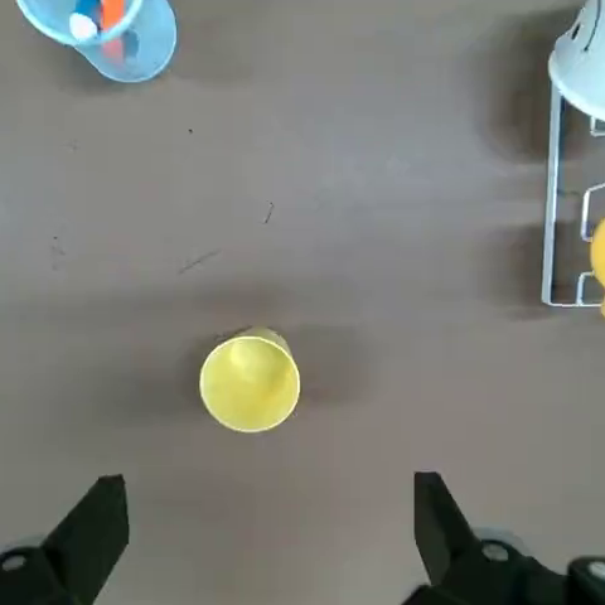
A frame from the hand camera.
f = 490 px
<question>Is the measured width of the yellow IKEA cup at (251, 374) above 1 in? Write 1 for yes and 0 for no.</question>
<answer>1</answer>
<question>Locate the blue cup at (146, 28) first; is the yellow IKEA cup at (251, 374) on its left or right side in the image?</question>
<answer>Right.</answer>
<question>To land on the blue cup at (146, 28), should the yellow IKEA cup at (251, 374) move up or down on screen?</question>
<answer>Up.</answer>
